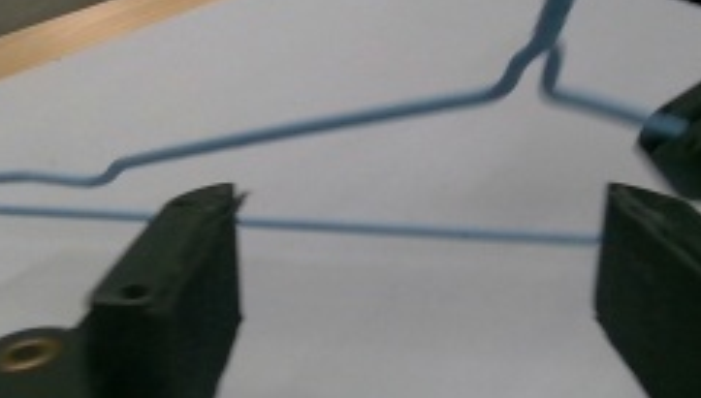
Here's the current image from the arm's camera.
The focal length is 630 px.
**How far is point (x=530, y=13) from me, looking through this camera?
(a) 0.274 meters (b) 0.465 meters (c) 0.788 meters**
b

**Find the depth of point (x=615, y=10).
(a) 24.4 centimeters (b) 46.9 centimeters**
b

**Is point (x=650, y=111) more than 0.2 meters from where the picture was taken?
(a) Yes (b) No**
a

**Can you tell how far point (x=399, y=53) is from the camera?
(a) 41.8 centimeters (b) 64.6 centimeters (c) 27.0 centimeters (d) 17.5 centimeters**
a

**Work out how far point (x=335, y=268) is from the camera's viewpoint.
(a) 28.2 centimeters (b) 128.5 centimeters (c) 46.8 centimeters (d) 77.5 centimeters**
a

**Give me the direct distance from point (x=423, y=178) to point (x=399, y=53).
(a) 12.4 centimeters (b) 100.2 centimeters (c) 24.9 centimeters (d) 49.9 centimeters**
a

